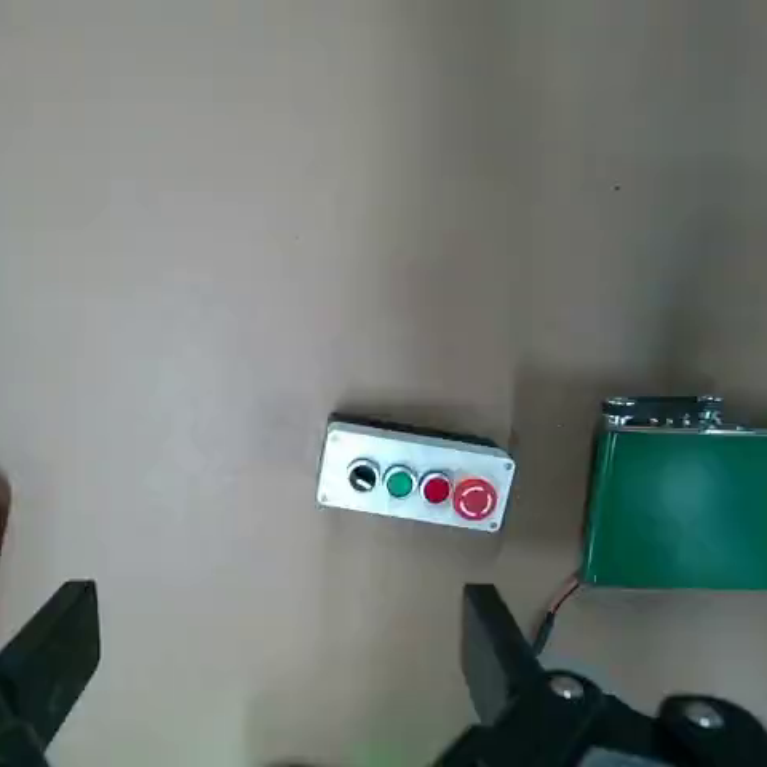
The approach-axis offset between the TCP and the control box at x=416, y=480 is 39.5 centimeters.
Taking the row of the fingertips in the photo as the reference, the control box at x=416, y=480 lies above it.
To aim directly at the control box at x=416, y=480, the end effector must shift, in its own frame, down.
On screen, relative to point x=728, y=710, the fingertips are higher.
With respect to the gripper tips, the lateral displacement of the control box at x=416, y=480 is 9.0 centimeters to the right.
